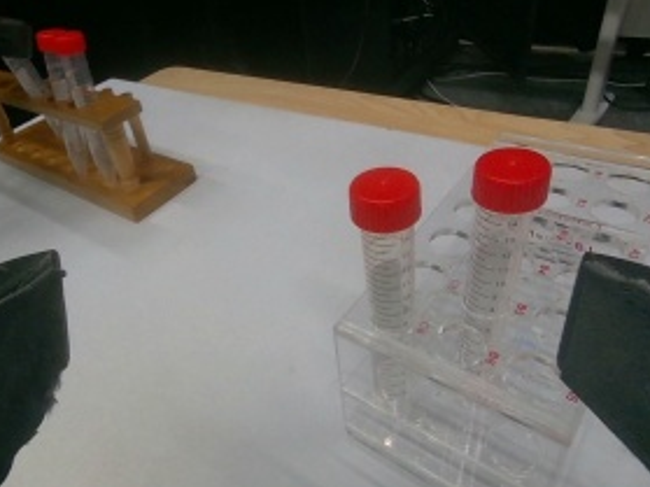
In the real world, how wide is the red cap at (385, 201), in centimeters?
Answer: about 2.0 cm
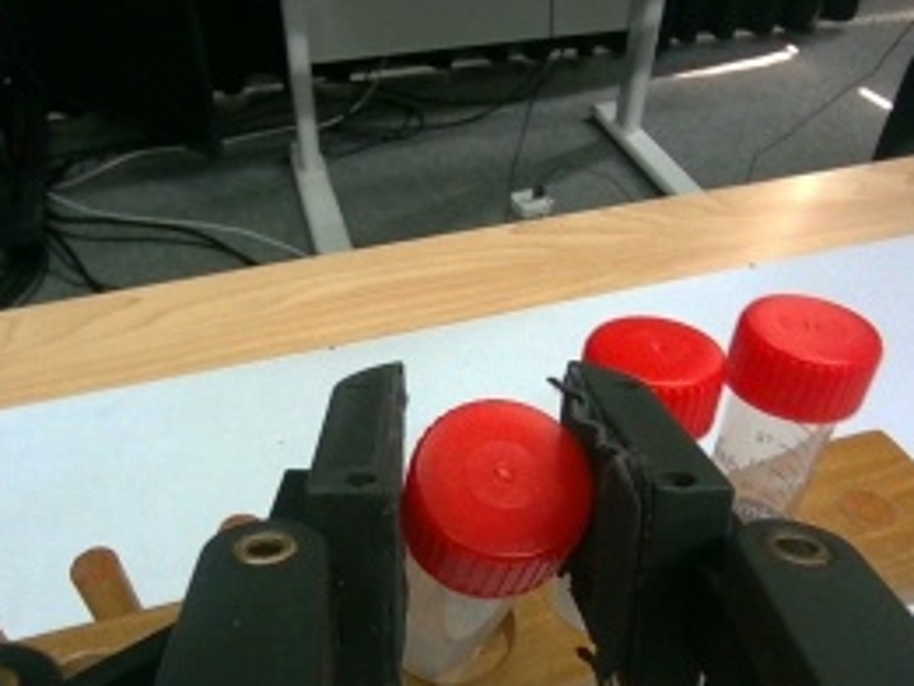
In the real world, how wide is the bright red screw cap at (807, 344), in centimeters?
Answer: about 2.0 cm
